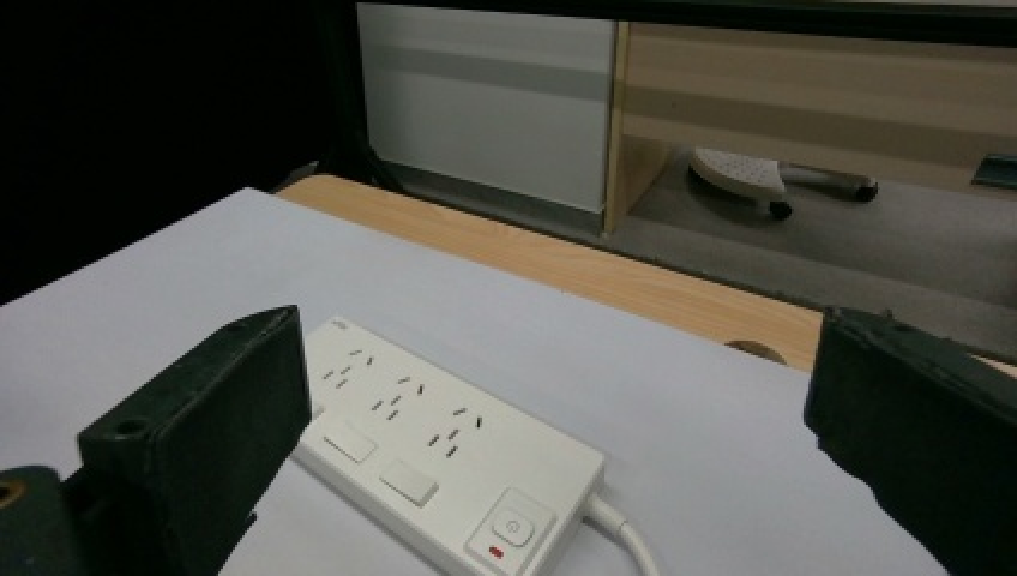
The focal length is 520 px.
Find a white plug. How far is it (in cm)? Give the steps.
Location: (471, 478)
Endpoints: (391, 529), (467, 384)
Apparent size = √((467 - 391)² + (529 - 384)²) = 164 px
Actual size ≈ 8.8 cm
Distance from the camera = focal length × actual size / apparent size = 520 × 8.8 / 164 = 27.9 cm
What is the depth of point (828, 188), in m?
1.83
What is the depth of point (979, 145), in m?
1.05
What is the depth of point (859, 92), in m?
1.12
